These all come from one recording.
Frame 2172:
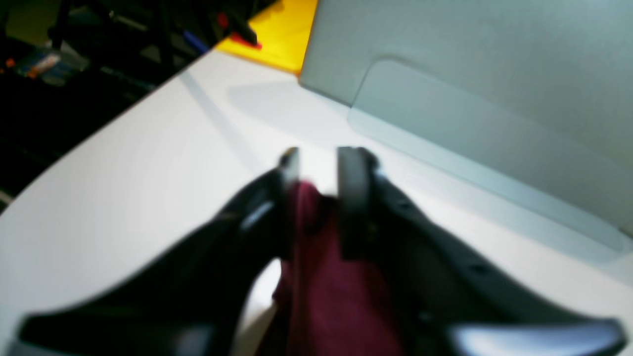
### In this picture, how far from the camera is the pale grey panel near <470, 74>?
14.8 inches

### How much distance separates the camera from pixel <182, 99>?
14.9 inches

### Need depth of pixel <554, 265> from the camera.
14.6 inches

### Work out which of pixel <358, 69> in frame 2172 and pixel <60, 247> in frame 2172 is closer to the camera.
pixel <60, 247> in frame 2172

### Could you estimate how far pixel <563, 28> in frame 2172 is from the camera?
12.2 inches

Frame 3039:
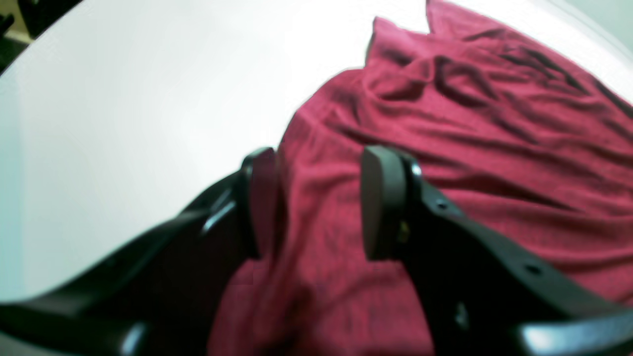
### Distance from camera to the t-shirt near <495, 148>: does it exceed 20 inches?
no

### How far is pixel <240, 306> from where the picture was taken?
5.3 inches

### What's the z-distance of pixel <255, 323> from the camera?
5.2 inches

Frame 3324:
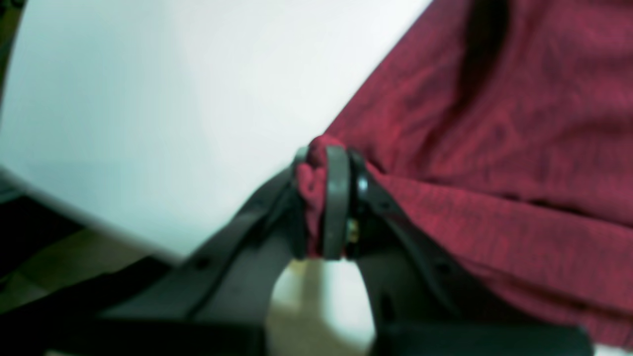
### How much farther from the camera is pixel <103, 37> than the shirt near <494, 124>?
0.9 inches

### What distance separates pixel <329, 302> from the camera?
5.8 inches

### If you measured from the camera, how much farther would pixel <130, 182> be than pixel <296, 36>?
1.0 inches

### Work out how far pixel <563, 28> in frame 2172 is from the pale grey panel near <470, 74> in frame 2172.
4.1 inches

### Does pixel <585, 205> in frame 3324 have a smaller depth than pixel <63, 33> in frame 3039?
yes

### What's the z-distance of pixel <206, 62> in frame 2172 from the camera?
17.5 inches

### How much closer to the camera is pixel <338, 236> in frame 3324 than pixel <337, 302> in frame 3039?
1.7 inches

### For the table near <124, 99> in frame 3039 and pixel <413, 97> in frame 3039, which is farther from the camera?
pixel <413, 97> in frame 3039

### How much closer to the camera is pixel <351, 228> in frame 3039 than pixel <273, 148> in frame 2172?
7.7 inches

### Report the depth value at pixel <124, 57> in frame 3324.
5.5 inches

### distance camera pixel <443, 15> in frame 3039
13.7 inches

